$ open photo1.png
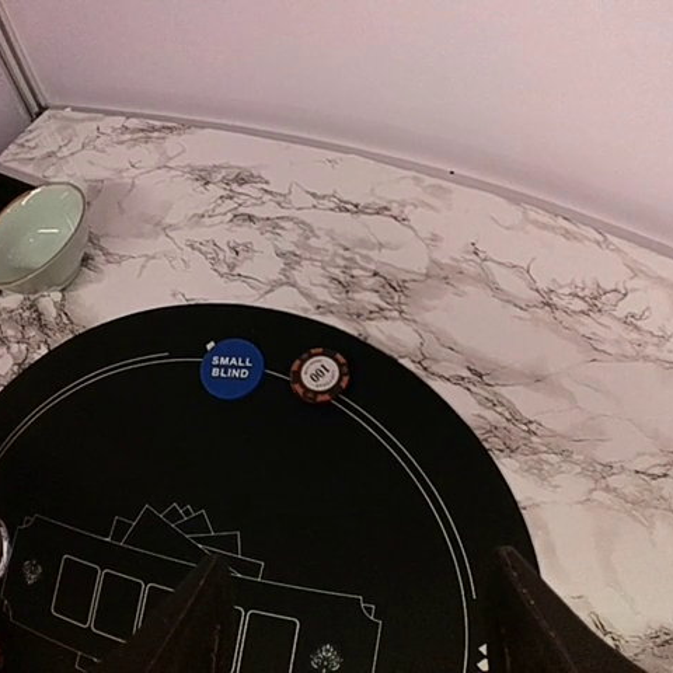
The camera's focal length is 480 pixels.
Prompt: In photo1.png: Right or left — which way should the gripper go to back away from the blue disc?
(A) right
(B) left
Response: (A)

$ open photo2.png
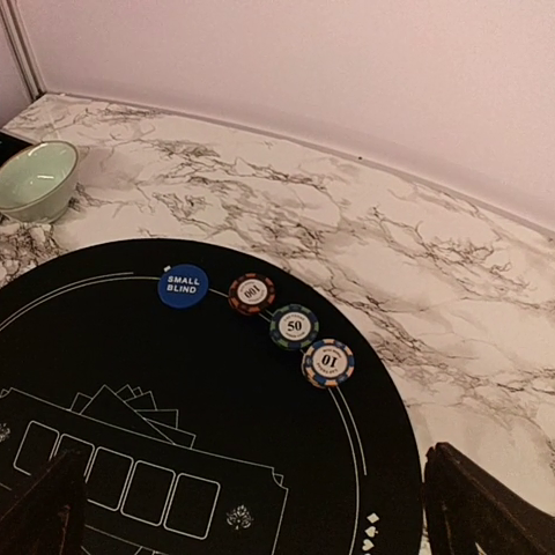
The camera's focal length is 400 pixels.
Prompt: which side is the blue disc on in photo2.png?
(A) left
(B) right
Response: (A)

